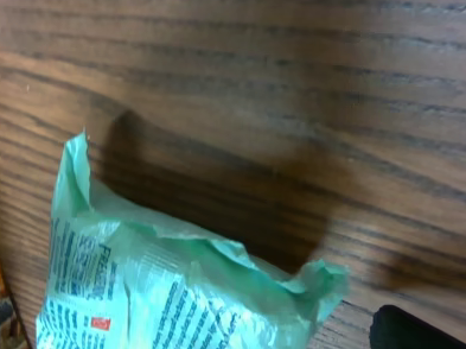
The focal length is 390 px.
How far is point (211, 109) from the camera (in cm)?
10.6
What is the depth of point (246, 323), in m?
0.08
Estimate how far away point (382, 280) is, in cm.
10.5
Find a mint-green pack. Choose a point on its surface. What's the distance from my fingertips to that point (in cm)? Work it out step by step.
Where the fingertips would meet: pixel (186, 323), depth ≈ 9.5 cm
Mint-green pack: pixel (176, 319), depth ≈ 9.2 cm
Ahead = object depth - fingertip depth = 9.2 - 9.5 = -0.3 cm
Right of the fingertips ≈ -0.3 cm
Down from the fingertips ≈ -0.2 cm
Distance = √(ahead² + right² + down²) = √((-0.3)² + (-0.3)² + (-0.2)²) = 0.5 cm
